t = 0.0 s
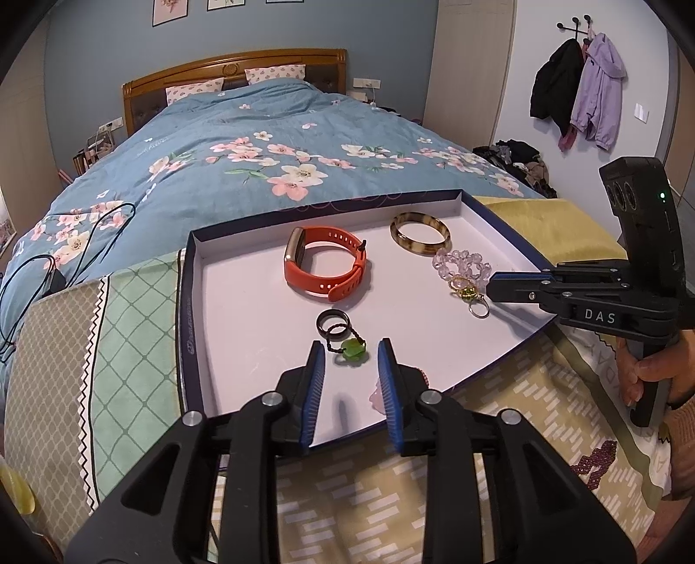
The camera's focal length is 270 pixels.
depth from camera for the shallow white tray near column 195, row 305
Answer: I'd say 167 mm.
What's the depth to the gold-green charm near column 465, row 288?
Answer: The depth is 209 mm.
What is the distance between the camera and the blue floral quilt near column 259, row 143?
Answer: Its depth is about 647 mm.
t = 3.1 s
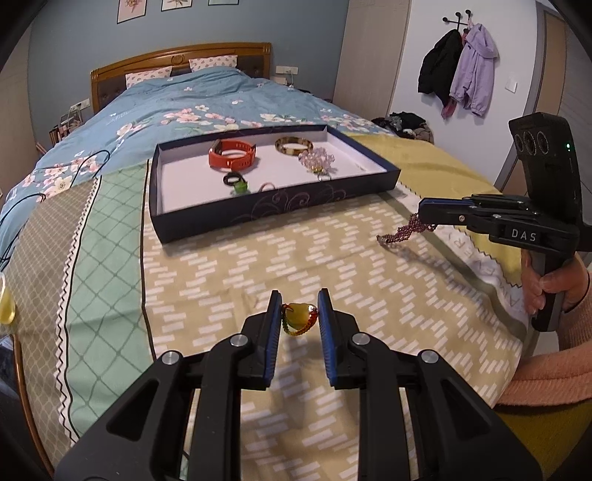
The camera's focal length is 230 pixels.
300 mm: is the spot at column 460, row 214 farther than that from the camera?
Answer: nope
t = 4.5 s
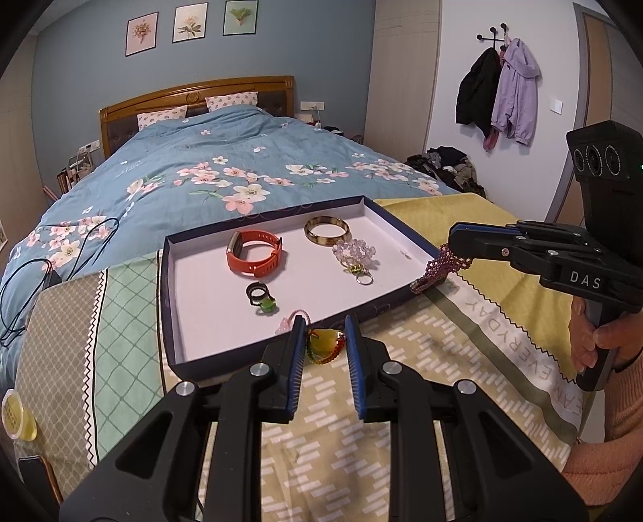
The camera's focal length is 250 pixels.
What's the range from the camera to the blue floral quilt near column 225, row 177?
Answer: 649 mm.
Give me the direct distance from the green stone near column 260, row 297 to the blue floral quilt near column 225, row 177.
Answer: Estimated: 542 mm.
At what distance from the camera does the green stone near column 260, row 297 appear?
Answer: 239 mm, roughly.
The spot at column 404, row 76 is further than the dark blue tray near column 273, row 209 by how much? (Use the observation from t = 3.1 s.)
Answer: It's 1269 mm farther away.
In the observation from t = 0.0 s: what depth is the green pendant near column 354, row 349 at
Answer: It's about 159 mm away.
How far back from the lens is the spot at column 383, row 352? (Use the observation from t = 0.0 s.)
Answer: It's roughly 108 mm from the lens.
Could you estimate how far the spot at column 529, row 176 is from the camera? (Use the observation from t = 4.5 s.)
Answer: Close to 1122 mm.
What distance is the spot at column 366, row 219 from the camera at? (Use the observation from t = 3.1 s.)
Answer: 241 mm from the camera.
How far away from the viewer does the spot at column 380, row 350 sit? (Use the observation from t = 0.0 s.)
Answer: 112 mm, roughly.
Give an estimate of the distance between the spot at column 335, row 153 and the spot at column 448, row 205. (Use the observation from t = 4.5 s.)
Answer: ~729 mm
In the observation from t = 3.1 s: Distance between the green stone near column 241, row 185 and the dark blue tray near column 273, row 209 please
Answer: Just about 54 mm.
